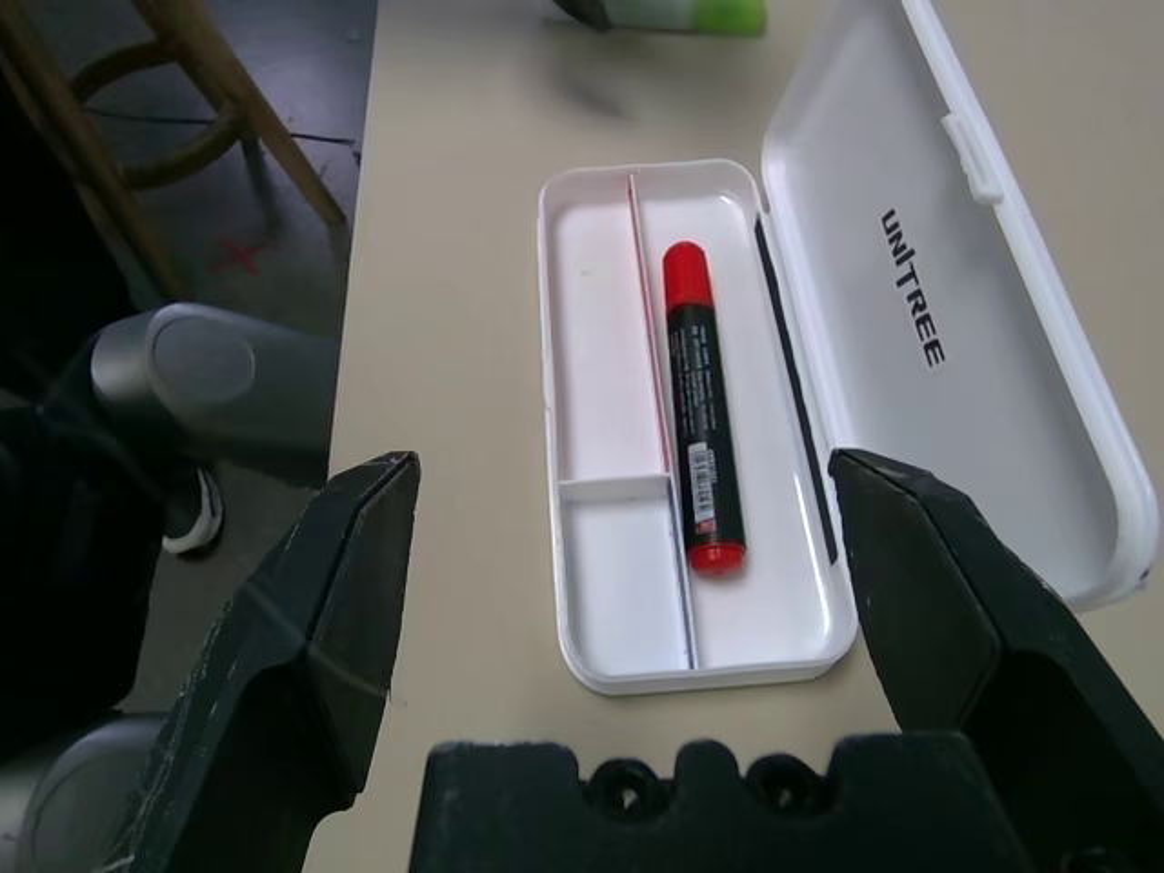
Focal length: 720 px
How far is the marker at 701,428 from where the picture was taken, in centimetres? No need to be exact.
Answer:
Roughly 23 cm.
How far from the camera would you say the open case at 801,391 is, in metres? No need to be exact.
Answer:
That's 0.24 m.
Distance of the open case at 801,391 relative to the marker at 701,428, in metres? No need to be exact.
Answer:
Approximately 0.04 m.
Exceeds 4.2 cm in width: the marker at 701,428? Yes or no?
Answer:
No.
